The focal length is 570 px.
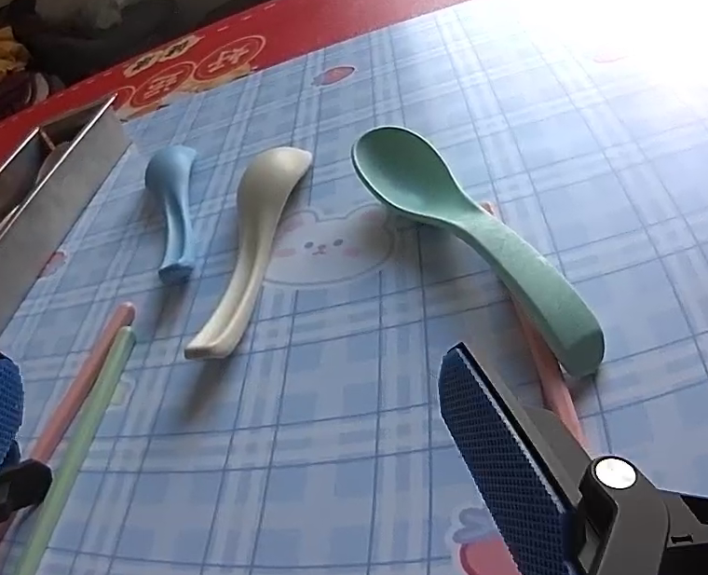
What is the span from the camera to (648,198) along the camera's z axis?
0.650 ft

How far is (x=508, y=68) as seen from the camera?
0.297 m

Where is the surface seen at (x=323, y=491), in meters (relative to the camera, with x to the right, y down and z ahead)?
(-0.007, 0.061, 0.166)

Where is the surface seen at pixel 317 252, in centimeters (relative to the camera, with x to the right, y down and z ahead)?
(-1.6, -1.5, 24.6)

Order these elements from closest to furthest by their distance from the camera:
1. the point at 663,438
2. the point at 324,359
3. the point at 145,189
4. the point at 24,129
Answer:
the point at 663,438 → the point at 324,359 → the point at 145,189 → the point at 24,129

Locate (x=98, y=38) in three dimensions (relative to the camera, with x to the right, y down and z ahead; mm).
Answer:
(-500, -496, 990)

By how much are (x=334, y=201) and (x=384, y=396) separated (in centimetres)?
11.3

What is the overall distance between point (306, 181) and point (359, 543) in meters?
0.189

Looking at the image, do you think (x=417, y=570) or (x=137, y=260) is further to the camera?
(x=137, y=260)

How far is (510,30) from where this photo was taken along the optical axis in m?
0.328

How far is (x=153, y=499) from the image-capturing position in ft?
0.591

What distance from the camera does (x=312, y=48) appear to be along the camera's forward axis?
0.418 m

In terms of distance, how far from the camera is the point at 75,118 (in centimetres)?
40.6

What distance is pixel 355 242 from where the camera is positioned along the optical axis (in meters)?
0.241

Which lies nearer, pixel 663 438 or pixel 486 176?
pixel 663 438

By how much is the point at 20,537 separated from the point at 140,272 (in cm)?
14.8

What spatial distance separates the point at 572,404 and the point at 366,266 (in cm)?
10.4

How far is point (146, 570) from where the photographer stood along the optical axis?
0.159 metres

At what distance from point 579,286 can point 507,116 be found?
115 millimetres

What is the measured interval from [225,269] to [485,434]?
7.16 inches

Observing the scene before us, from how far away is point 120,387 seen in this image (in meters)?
0.224

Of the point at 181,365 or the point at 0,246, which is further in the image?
the point at 0,246

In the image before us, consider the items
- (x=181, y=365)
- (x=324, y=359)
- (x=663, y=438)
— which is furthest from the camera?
(x=181, y=365)
